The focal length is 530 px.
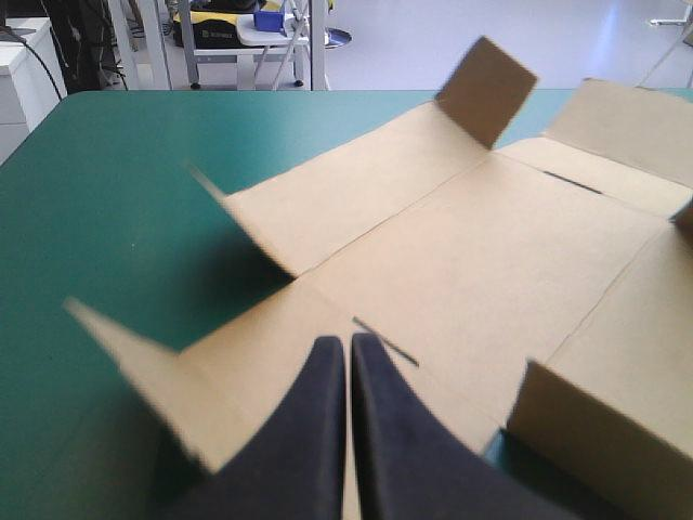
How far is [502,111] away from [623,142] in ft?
0.492

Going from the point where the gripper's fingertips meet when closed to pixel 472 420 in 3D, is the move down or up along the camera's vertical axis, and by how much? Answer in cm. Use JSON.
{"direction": "down", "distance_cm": 8.0}

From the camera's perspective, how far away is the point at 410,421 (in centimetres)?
8.1

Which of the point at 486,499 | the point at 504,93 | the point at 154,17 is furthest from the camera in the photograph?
the point at 154,17

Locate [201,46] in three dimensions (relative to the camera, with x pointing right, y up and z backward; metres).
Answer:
(-0.685, 0.917, -2.634)

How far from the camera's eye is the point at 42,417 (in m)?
0.319

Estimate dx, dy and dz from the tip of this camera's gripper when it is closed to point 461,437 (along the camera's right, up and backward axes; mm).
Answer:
(68, -87, -192)

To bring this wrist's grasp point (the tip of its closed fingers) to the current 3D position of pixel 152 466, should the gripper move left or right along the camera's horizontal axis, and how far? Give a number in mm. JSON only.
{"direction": "left", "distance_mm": 105}

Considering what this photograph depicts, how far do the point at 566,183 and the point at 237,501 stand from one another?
1.789 ft

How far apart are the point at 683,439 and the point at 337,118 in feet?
1.610

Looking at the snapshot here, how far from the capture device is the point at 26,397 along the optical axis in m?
0.330

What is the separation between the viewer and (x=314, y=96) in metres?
0.731

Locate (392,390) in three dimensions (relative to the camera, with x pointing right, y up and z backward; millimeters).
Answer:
(9, -27, -91)

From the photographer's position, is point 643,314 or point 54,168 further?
point 54,168

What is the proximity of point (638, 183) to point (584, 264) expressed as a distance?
0.164 metres

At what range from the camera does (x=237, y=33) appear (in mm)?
2293

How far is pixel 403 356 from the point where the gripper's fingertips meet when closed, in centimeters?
24.9

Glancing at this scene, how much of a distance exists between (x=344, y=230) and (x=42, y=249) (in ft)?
0.825

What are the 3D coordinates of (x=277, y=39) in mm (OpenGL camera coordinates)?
(-273, 820, -2273)

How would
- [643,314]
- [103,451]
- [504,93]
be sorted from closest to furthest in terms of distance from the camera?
[103,451] < [643,314] < [504,93]

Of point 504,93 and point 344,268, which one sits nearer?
point 344,268

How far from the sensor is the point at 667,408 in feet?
1.081

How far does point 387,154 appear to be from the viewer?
549 mm

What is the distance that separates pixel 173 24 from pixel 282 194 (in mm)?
2807

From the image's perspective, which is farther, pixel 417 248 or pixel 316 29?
pixel 316 29

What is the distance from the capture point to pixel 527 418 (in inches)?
11.88

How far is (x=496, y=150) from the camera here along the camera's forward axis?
607 millimetres
